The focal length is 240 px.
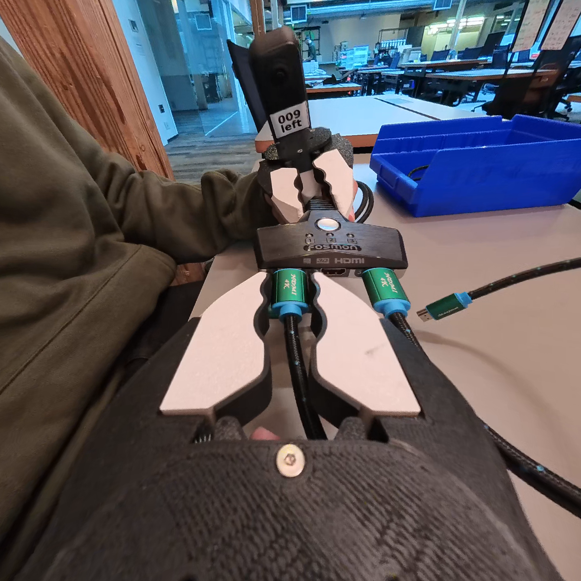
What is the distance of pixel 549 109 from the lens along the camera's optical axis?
367.5cm

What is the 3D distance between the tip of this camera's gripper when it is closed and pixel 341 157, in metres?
0.148

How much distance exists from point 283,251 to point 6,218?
23.2 centimetres

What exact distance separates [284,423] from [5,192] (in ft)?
0.933

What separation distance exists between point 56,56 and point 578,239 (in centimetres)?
105.9

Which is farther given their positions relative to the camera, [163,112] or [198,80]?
[198,80]

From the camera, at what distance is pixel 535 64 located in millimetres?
2257

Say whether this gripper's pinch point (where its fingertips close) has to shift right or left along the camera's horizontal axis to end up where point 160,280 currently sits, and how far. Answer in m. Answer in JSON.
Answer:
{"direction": "left", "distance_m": 0.163}

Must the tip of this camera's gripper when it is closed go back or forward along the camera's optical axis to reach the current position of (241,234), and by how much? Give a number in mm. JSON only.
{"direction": "forward", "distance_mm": 221}

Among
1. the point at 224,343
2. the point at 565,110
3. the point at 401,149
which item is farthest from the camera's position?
the point at 565,110

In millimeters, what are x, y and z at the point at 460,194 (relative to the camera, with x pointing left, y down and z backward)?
(-264, -150, -380)

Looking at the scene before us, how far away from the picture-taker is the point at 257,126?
1.127m

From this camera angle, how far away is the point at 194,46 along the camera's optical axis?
4466 mm

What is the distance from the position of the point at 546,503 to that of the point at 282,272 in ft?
0.666

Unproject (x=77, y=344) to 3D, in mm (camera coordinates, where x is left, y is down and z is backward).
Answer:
(172, 43, -197)

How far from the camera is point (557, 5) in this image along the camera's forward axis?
6.092 feet

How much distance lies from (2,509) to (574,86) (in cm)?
627.5

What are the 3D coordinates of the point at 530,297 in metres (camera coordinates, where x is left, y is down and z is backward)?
(-0.256, 0.008, -0.260)

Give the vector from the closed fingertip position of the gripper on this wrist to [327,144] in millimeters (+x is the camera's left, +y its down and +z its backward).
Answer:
(-37, -139, -100)

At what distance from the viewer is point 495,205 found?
1.313ft

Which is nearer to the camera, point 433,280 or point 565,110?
point 433,280

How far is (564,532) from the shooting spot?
13.2 centimetres

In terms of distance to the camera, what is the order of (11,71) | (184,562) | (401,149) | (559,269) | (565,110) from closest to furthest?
(184,562) → (559,269) → (11,71) → (401,149) → (565,110)

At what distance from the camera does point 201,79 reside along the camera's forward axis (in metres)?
4.775

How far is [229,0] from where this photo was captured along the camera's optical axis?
4.662 m

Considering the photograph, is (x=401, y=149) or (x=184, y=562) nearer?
(x=184, y=562)
